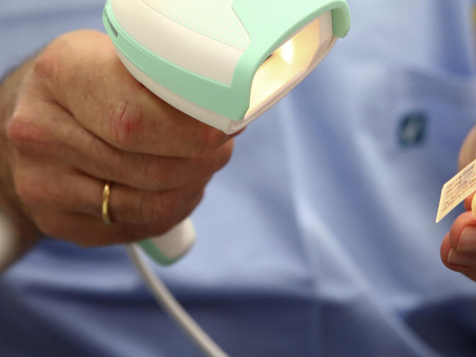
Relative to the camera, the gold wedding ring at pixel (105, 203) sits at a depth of fifty centimetres.
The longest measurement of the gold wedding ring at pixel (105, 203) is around two centimetres.
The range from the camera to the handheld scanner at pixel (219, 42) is forty centimetres.
